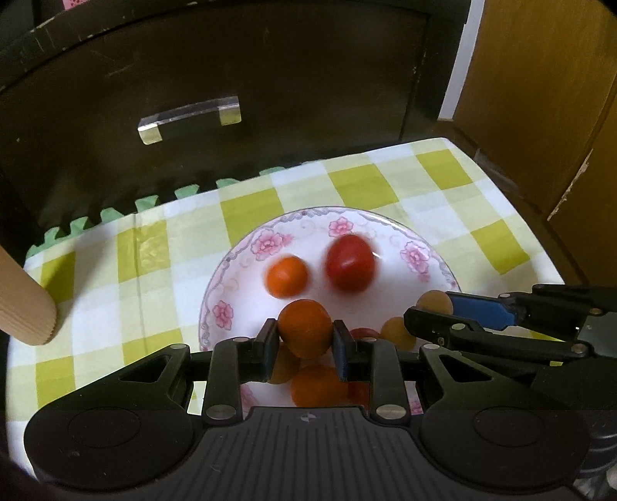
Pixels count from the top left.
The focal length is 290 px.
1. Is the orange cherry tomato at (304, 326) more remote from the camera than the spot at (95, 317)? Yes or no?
No.
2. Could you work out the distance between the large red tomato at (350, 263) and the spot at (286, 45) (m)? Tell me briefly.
Best guess: 0.186 m.
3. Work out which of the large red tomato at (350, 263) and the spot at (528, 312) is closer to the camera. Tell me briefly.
The spot at (528, 312), by the look of it.
